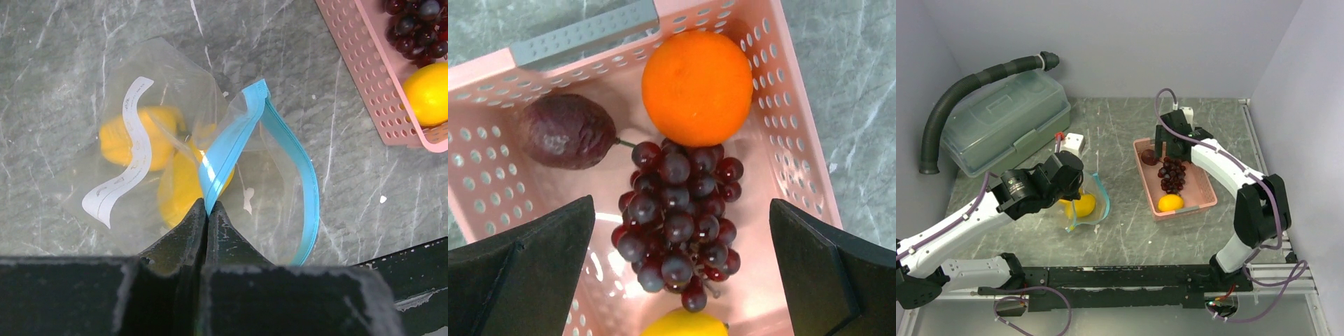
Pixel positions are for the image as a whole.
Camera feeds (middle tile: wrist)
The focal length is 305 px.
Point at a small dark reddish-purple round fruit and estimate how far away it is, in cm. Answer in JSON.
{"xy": [567, 132], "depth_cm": 19.5}
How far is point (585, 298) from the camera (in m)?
0.264
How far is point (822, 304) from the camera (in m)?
0.088
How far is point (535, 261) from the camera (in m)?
0.095
